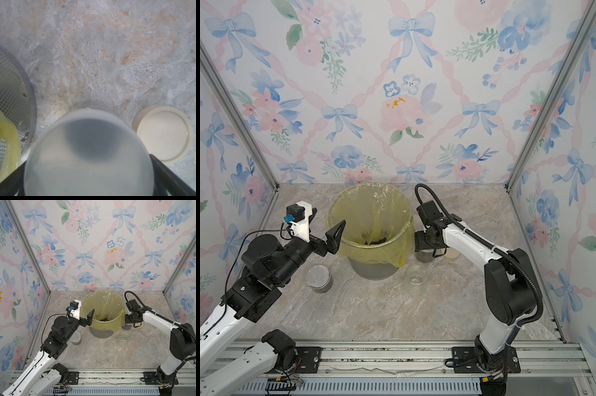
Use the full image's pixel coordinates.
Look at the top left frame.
In which lateral direction, left or right, does the flat tan disc lid at <163, 134> sit relative to the gripper?
(A) left (B) right
Answer:
(B)
if the hand moves 100 mm straight ahead, does it still fall short of the flat tan disc lid at <163, 134>
(A) No (B) Yes
Answer:
(A)
